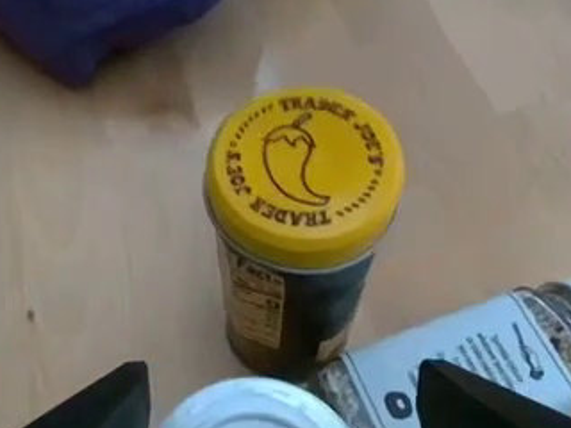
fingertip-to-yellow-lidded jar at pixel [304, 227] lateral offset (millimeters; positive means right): +6
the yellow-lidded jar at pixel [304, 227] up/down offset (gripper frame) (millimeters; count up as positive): +21
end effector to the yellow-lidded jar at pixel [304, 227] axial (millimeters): 34
